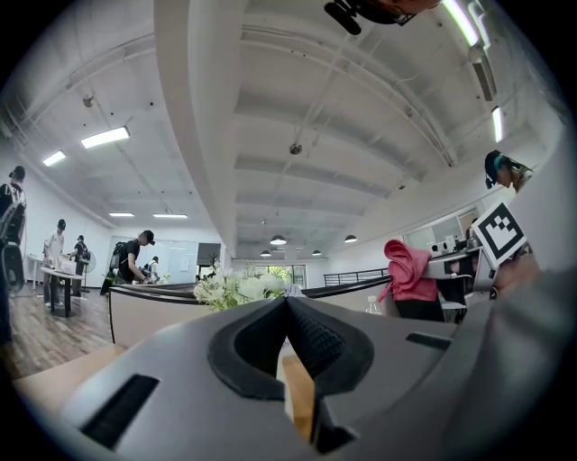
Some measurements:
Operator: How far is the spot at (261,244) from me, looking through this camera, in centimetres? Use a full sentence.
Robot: The range from the camera to the spot at (261,244) is 725.0 cm.
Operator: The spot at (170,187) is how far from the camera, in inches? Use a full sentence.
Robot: The spot at (170,187) lies at roughly 134.5 in from the camera.
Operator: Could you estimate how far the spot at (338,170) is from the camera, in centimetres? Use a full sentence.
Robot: Along the camera's viewing axis, the spot at (338,170) is 344.1 cm out.
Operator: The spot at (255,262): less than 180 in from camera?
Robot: no
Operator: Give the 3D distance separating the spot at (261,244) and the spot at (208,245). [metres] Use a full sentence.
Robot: The distance separating the spot at (261,244) and the spot at (208,245) is roughly 3.089 m.
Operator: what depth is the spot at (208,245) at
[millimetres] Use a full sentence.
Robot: The spot at (208,245) is at a depth of 4575 mm.
